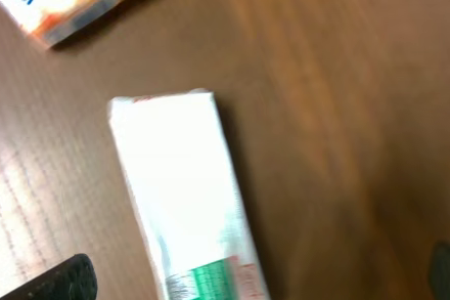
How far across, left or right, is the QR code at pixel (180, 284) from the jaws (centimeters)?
3.5 centimetres to the left.
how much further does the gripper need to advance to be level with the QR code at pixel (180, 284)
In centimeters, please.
Around 4.6 centimetres.
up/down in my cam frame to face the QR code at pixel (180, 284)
Down.
